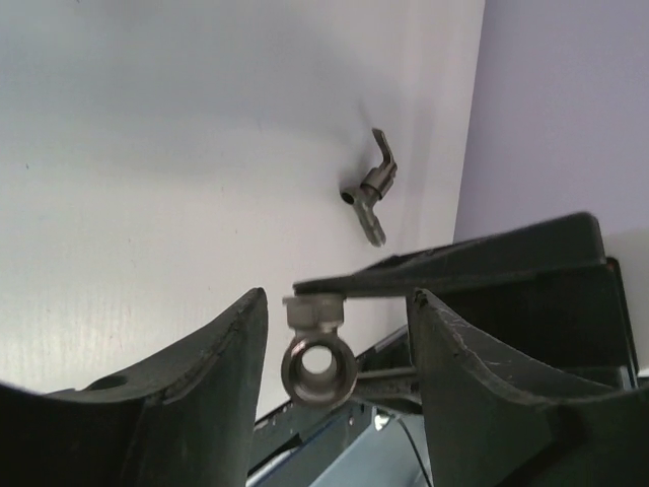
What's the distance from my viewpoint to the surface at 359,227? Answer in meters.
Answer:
0.50 m
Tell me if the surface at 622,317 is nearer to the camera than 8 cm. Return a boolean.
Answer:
False
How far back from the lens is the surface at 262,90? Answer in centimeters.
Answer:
33 cm
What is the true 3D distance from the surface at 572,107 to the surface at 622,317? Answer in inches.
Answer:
29 in
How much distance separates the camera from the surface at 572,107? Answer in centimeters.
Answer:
76 cm
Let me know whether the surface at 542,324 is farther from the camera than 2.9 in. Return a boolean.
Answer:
True
